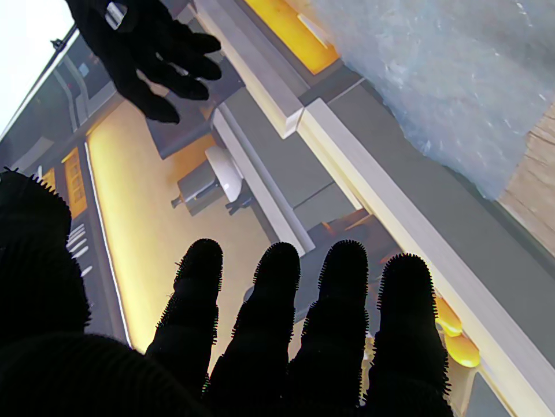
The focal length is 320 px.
1. Kindly provide the distance between point <518, 395> and point <457, 92>. (in centimetres) Answer in JSON.
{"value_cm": 34.7}
2. farther from camera: point <196, 51> or point <167, 155>? Answer in JSON.
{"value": "point <167, 155>"}
3. Note to self: check how much farther point <415, 198> is from the camera than point <518, 395>. (in centimetres) Answer in JSON.
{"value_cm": 11.2}
